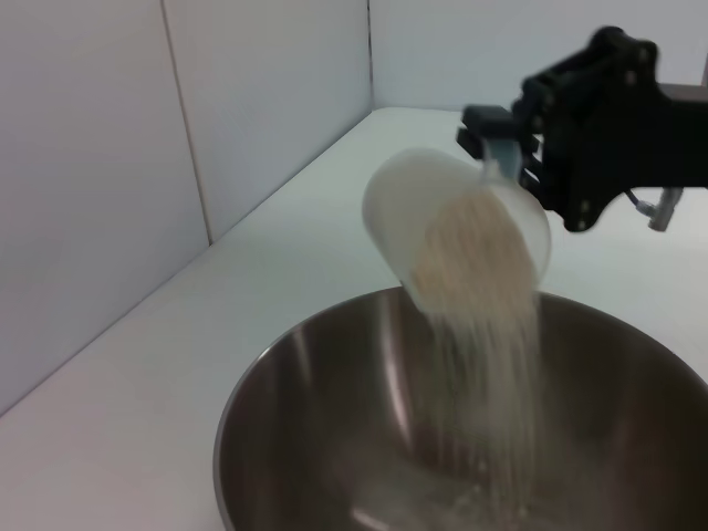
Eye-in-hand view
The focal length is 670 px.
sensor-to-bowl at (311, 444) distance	36 cm
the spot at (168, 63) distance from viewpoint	52 cm
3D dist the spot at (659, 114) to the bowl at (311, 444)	24 cm
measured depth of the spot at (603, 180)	32 cm
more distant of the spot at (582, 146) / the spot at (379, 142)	the spot at (379, 142)
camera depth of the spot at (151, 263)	55 cm
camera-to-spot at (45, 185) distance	44 cm
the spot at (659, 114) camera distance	31 cm
